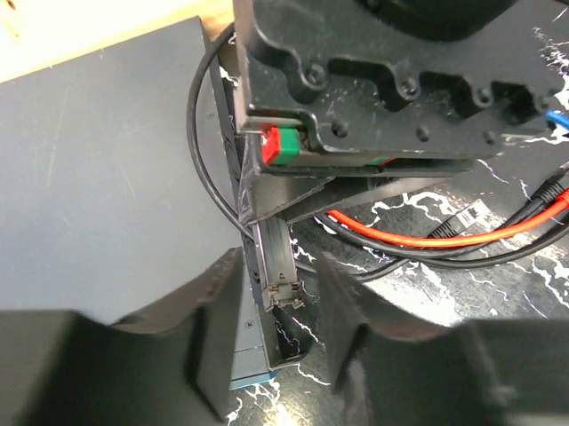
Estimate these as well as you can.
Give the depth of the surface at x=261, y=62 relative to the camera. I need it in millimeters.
61 millimeters.
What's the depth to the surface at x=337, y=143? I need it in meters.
It's 0.063 meters away.
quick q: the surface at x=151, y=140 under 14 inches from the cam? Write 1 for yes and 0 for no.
1
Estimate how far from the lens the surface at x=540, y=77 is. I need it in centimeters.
Its depth is about 8.1 centimeters.
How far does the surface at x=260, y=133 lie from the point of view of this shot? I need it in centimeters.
Roughly 6.7 centimeters from the viewpoint.
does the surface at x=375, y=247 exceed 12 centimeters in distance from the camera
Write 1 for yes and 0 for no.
1
